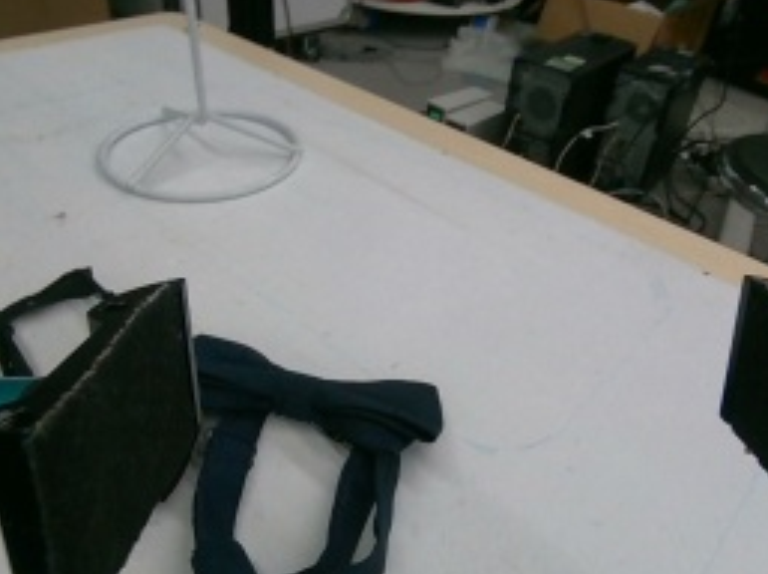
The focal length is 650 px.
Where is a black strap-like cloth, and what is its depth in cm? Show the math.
Position in the image: (375, 414)
Endpoints: (199, 482), (396, 485)
Apparent size = √((396 − 199)² + (485 − 482)²) = 197 px
Actual size ≈ 7.1 cm
Distance from the camera = focal length × actual size / apparent size = 650 × 7.1 / 197 = 23.4 cm
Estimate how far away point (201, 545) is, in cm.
21.6
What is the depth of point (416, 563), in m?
0.225
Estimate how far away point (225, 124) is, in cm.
46.4
